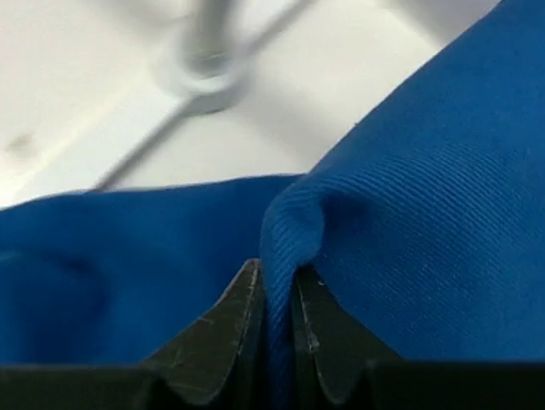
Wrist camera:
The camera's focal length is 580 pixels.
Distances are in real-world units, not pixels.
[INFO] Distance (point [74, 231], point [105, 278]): 3.2 cm
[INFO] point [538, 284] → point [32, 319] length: 25.7 cm
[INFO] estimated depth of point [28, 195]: 33.4 cm
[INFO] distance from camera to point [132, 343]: 32.7 cm
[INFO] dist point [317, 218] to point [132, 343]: 22.6 cm
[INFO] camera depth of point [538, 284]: 16.6 cm
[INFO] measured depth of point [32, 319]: 31.2 cm
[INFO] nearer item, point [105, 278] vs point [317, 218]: Point [317, 218]
